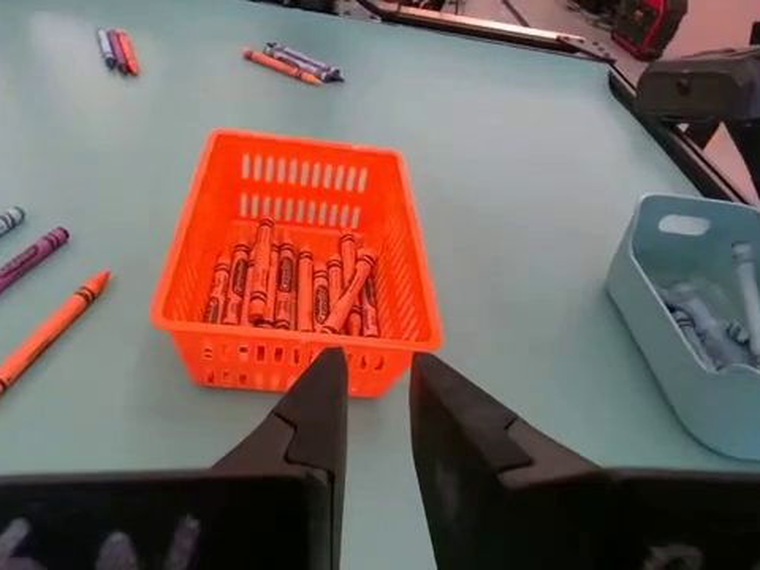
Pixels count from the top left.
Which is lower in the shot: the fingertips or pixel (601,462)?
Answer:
Pixel (601,462).
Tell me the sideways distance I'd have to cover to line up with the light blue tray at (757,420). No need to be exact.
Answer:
18 centimeters to the right.
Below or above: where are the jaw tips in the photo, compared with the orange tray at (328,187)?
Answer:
Below.
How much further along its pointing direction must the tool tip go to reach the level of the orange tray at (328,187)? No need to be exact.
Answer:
22 centimeters.
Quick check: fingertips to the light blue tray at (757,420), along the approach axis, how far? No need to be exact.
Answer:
9 centimeters.
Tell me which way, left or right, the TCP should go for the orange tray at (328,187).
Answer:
Left.
